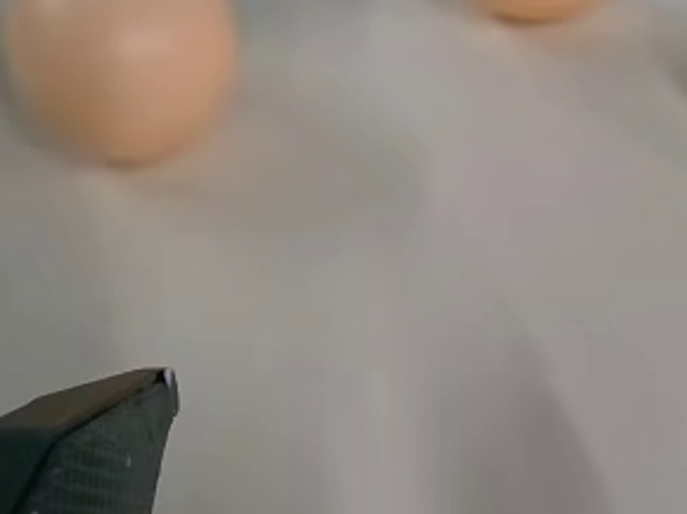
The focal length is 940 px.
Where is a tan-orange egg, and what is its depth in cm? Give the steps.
Position in the image: (119, 27)
Endpoints: (3, 40), (238, 40)
Span in pixels = 238 − 3 = 235 px
Physical span ≈ 4.0 cm
Distance from the camera = focal length × physical span ÷ span in pixels = 940 × 4.0 ÷ 235 = 16.0 cm
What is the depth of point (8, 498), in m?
0.067
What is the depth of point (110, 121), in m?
0.164
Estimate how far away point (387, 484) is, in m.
0.149
